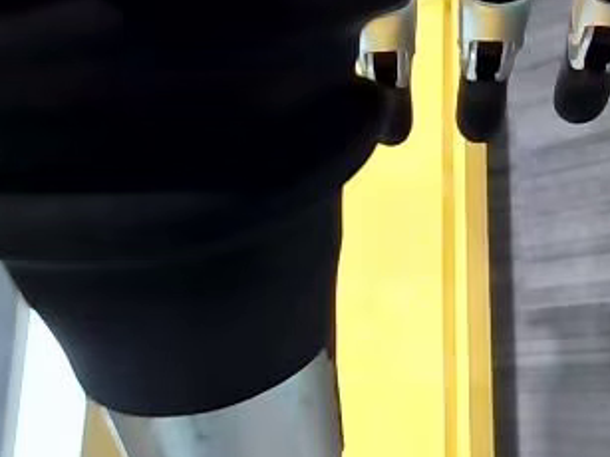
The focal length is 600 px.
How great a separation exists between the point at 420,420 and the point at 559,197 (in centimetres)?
31.0

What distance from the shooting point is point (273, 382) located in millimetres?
57

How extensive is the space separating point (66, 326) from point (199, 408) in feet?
0.043

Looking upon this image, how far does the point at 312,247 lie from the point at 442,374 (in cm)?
43.9

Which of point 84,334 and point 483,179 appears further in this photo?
point 483,179

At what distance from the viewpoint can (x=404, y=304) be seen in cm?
49.7

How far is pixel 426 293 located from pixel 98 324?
0.456m

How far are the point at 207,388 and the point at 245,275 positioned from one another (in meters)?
0.011

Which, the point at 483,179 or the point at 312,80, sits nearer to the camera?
the point at 312,80

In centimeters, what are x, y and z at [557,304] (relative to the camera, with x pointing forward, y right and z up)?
(59.9, 26.6, -8.0)

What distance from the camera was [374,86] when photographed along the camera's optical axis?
62mm

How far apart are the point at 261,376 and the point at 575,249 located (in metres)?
0.616

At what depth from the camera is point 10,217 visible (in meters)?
0.049

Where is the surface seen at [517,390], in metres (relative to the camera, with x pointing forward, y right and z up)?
(0.606, 0.226, -0.172)

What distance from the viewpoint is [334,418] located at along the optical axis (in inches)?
2.66

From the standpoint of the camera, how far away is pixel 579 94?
14.6 cm

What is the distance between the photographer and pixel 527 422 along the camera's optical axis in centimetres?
59.0

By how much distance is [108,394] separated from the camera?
0.179 ft

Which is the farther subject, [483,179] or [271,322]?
[483,179]

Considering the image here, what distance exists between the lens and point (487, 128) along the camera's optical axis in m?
0.167

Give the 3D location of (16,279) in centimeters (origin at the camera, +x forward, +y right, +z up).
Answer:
(5.2, -2.3, -0.4)
